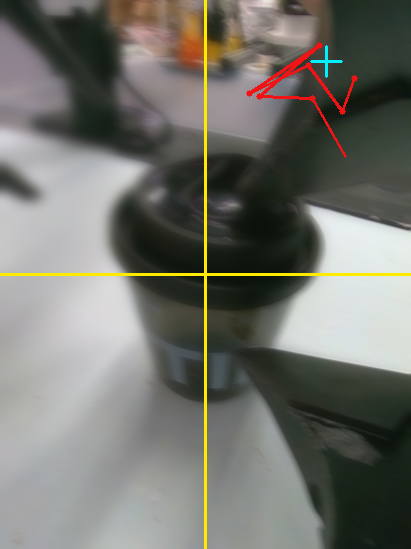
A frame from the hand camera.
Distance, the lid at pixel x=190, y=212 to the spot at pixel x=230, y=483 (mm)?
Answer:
122 millimetres
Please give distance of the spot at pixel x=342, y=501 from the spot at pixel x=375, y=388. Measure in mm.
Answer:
56 millimetres
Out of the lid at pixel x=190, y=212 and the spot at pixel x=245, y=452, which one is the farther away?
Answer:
the spot at pixel x=245, y=452
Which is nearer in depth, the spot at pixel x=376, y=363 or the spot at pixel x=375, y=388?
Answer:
the spot at pixel x=375, y=388
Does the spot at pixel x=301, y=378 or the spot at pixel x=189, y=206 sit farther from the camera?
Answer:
the spot at pixel x=189, y=206
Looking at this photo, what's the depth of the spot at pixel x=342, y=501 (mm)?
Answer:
53 millimetres
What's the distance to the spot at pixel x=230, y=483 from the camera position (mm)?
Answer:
167 millimetres
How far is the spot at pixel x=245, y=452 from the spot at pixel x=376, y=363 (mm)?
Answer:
98 millimetres
